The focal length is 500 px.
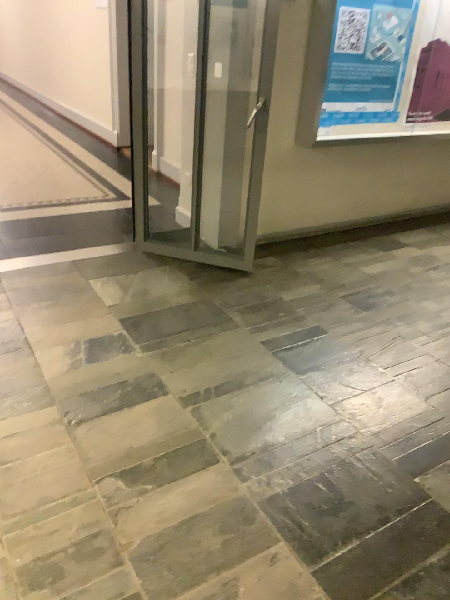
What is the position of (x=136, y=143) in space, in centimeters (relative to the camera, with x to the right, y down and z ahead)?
(-61, -104, 345)

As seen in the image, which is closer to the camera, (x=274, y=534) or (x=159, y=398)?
(x=274, y=534)

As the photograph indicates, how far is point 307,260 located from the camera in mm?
3617

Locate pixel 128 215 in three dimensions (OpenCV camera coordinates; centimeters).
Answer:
(-72, -59, 377)

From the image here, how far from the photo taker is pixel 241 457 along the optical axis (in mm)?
1880

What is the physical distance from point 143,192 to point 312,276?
4.43 ft

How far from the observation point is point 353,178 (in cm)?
406

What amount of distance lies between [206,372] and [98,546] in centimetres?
95

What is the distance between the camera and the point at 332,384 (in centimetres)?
233

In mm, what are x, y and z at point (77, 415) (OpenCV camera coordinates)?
(-594, 491, 2020)

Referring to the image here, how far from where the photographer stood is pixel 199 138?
3.05m

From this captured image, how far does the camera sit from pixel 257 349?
2537mm

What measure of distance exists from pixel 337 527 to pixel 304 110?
2679 mm

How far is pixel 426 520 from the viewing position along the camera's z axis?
170 centimetres

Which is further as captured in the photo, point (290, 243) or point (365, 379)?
point (290, 243)

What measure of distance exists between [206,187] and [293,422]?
185 cm

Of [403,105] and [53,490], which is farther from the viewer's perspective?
[403,105]

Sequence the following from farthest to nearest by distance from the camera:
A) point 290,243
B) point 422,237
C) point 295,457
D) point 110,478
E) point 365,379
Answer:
point 422,237 > point 290,243 > point 365,379 > point 295,457 > point 110,478

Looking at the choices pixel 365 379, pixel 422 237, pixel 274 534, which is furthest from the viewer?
pixel 422 237

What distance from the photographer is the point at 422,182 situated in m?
4.52

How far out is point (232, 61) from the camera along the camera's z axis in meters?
3.09

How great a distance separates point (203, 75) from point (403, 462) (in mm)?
2290

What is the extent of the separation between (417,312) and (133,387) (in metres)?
1.77
